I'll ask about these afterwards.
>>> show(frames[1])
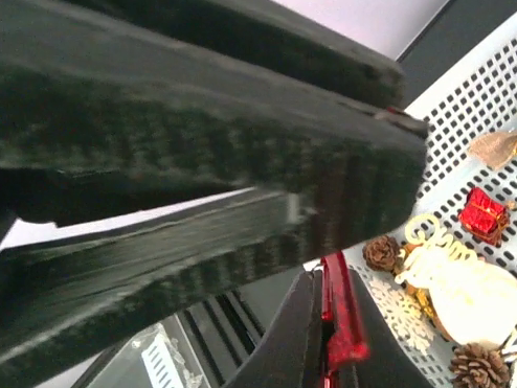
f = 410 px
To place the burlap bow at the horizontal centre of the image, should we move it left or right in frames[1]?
Left.
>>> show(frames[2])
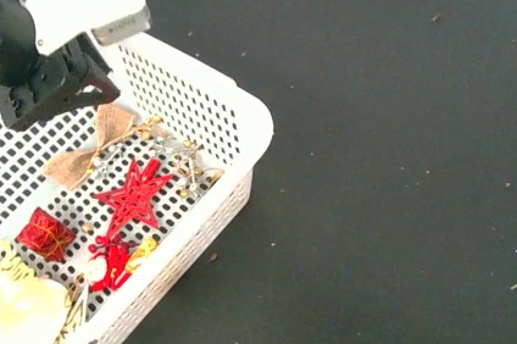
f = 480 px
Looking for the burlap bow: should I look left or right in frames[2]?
Left.
